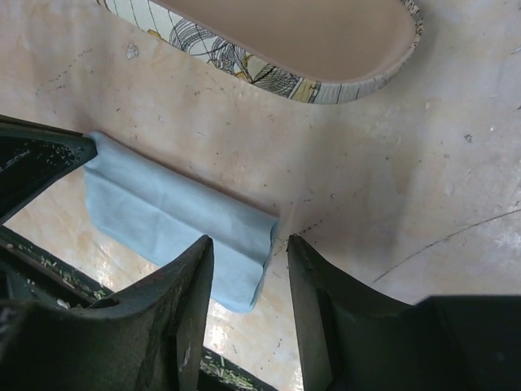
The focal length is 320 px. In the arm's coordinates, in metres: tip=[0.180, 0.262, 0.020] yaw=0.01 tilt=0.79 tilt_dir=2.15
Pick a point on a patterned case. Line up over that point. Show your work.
Patterned case: pixel (165, 24)
Where the gripper would land: (263, 234)
Gap right in the picture ≈ -0.006 m
Gap up in the picture ≈ 0.082 m
Picture right, in the arm's axes = (cos(yaw), sin(yaw)) = (cos(0.01), sin(0.01)) = (1.000, 0.010)
Picture up, in the arm's axes = (-sin(yaw), cos(yaw)) = (-0.010, 1.000)
Move = gap right × picture right + gap up × picture up = -0.006 × (1.000, 0.010) + 0.082 × (-0.010, 1.000) = (-0.007, 0.082) m
New position = tip + move = (0.180, 0.262) + (-0.007, 0.082) = (0.173, 0.344) m
Distance to move = √((-0.007)² + 0.082²) = 0.082 m
Lined up already (within 0.02 m)? 0.082 ≥ 0.02, so no
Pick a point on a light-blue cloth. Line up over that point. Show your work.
Light-blue cloth: pixel (156, 211)
Where the gripper would land: (263, 234)
Gap right in the picture ≈ -0.072 m
Gap up in the picture ≈ 0.002 m
Picture right, in the arm's axes = (cos(yaw), sin(yaw)) = (cos(0.01), sin(0.01)) = (1.000, 0.010)
Picture up, in the arm's axes = (-sin(yaw), cos(yaw)) = (-0.010, 1.000)
Move = gap right × picture right + gap up × picture up = -0.072 × (1.000, 0.010) + 0.002 × (-0.010, 1.000) = (-0.072, 0.001) m
New position = tip + move = (0.180, 0.262) + (-0.072, 0.001) = (0.108, 0.263) m
Distance to move = √((-0.072)² + 0.001²) = 0.072 m
Lined up already (within 0.02 m)? 0.072 ≥ 0.02, so no
